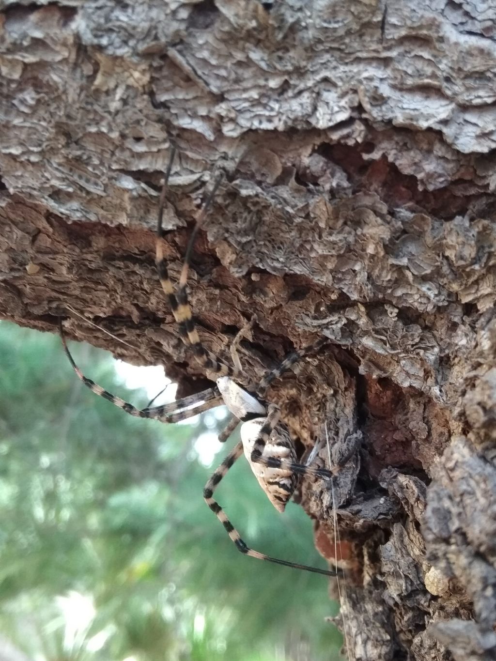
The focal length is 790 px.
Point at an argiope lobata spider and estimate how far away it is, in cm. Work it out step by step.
Location: (238, 400)
Opposite edges: (172, 152), (304, 568)
Apparent size = √((304 - 172)² + (568 - 152)²) = 436 px
True size ≈ 7.6 cm
Depth = focal length × true size / apparent size = 790 × 7.6 / 436 = 13.8 cm
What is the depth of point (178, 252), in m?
0.117
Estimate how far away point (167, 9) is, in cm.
10.0
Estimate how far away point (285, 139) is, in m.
0.105
